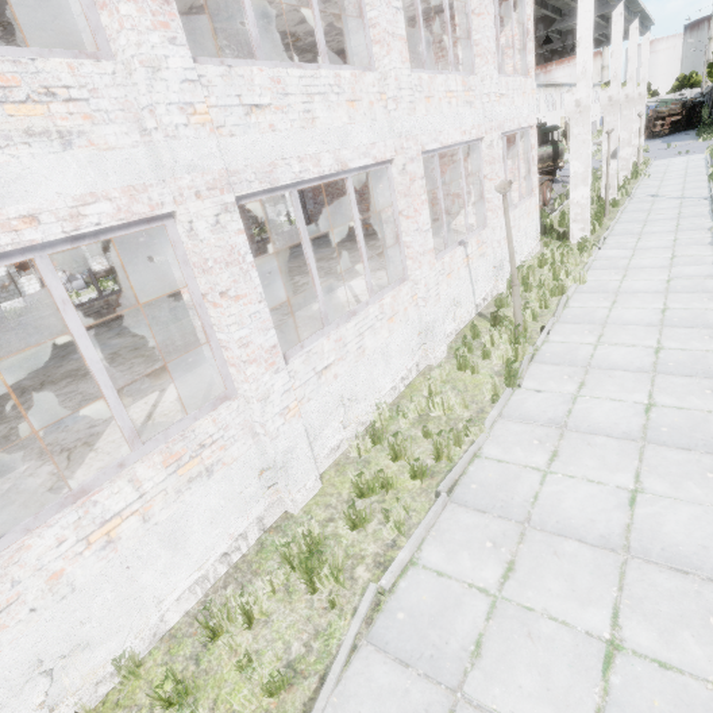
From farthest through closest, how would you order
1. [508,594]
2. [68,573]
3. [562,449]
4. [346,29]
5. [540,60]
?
[540,60] > [346,29] > [562,449] > [508,594] > [68,573]

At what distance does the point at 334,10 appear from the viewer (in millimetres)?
11617

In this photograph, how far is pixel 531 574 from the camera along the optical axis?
176 inches

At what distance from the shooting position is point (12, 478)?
6.05 meters

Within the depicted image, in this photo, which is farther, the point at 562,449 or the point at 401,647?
the point at 562,449

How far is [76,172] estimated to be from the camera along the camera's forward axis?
3699 mm

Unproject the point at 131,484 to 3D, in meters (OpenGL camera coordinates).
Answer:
(-2.23, -1.27, -4.30)

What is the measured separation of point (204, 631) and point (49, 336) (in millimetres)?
11221

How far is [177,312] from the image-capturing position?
1302cm

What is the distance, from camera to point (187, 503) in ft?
15.8

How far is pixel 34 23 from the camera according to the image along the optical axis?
8742 millimetres

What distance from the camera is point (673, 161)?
2862 centimetres

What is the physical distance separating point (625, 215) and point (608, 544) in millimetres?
17436

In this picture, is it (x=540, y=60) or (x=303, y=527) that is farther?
(x=540, y=60)

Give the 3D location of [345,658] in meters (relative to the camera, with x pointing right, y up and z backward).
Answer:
(-0.11, -2.80, -3.99)

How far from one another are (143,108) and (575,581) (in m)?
6.19

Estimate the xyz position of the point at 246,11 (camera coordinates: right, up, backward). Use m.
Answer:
(-1.28, 4.01, -5.06)

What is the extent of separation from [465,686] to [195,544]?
312cm

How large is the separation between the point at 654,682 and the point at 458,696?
1557 millimetres

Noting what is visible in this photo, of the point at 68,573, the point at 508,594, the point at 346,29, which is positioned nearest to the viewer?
the point at 68,573

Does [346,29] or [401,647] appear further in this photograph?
[346,29]

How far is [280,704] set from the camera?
386 centimetres

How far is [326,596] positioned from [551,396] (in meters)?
4.77
